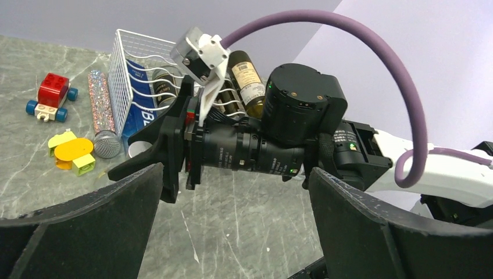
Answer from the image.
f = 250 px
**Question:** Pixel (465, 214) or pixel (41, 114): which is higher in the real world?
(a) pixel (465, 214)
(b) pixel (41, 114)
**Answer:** a

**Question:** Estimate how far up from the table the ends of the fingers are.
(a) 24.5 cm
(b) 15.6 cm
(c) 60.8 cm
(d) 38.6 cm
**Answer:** d

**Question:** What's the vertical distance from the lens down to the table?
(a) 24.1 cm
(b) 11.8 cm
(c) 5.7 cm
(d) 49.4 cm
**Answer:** d

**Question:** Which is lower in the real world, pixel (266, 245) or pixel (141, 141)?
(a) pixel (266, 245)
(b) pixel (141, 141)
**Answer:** a

